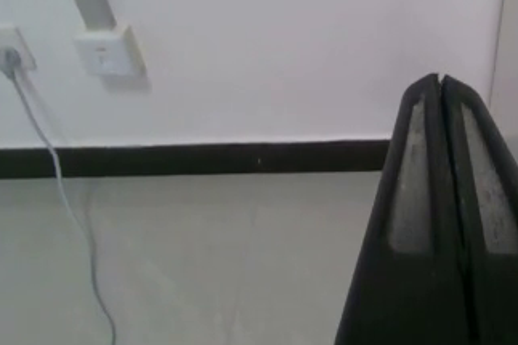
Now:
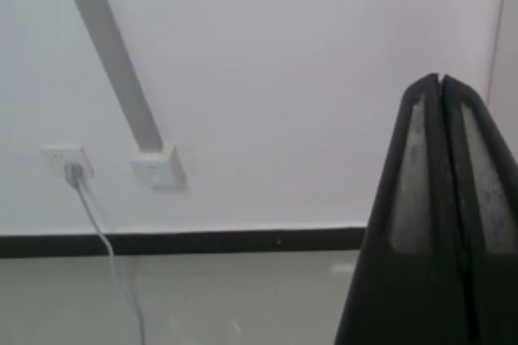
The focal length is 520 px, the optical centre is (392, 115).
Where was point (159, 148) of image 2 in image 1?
[110, 25]
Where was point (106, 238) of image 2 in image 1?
[56, 152]
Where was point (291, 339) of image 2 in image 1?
[272, 267]
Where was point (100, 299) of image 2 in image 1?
[46, 225]
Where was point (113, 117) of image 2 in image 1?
out of view
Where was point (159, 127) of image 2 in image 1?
out of view
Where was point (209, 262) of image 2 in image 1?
[177, 185]
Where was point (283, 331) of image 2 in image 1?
[263, 258]
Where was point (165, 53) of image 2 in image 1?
out of view
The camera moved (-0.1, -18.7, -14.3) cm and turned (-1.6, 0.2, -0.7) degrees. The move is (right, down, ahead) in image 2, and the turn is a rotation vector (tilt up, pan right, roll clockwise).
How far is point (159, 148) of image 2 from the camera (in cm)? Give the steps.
Match in image 1: (110, 25)
Lens distortion: small
Corrected for the turn = (110, 25) rotated by (1.6, -0.2, 0.7) degrees = (107, 6)
Parallax in y = 6 - 148 = -142 px
Pixels from centre = 6 - 115 = -109 px
Depth = (focal length · move down - pixels from centre · move ahead) / parallax = (520 · (-18.7) - (-109) · (-14.3)) / (-142) = (-9724 - 1558.7) / (-142) = -11282.7 / (-142) = 79.5 cm
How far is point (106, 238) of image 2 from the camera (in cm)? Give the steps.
Match in image 1: (56, 152)
Lens distortion: small
Corrected for the turn = (56, 152) rotated by (1.6, -0.2, 0.7) degrees = (54, 133)
Parallax in y = 133 - 238 = -105 px
Pixels from centre = 133 - 115 = 18 px
Depth = (focal length · move down - pixels from centre · move ahead) / parallax = (520 · (-18.7) - 18 · (-14.3)) / (-105) = (-9724 - (-257.4)) / (-105) = -9466.6 / (-105) = 90.2 cm
